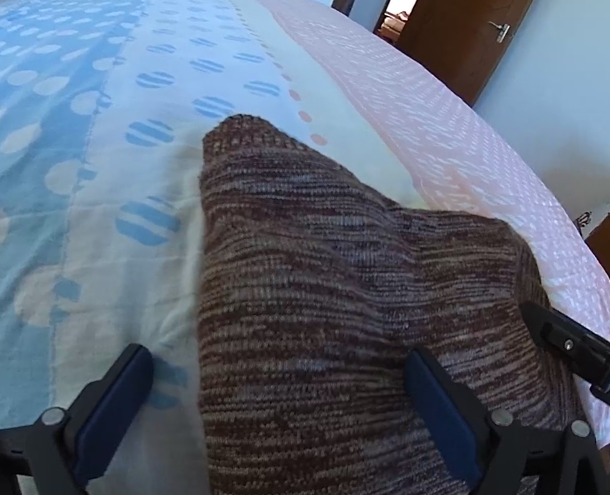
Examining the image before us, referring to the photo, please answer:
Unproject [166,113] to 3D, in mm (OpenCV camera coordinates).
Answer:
(-89, -90, 184)

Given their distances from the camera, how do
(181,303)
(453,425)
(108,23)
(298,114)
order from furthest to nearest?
(108,23)
(298,114)
(181,303)
(453,425)

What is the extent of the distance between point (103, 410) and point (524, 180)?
0.487 meters

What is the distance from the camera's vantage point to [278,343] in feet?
0.262

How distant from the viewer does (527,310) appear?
0.139 metres

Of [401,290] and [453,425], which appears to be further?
[401,290]

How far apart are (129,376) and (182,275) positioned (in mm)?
49

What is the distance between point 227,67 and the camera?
0.840 feet

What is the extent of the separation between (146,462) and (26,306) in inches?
2.89

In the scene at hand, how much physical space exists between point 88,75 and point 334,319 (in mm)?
265

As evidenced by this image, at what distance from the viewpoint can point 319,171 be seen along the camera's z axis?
0.402 ft

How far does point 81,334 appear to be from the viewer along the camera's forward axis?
0.089 metres

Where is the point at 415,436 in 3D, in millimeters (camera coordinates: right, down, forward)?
(38, 62, 90)

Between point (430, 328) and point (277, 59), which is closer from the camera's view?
point (430, 328)

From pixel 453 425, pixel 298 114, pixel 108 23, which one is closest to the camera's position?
pixel 453 425

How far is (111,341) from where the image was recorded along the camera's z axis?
0.093 meters

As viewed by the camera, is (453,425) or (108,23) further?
(108,23)

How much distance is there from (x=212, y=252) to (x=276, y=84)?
0.219 meters

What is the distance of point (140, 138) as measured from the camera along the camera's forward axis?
16.1 cm

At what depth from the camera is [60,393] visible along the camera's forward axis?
0.074 m

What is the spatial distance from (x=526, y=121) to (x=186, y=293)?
2176 mm

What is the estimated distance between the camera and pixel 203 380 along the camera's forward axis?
0.079m

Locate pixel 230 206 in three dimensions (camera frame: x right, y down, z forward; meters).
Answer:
(-0.025, -0.014, 0.107)
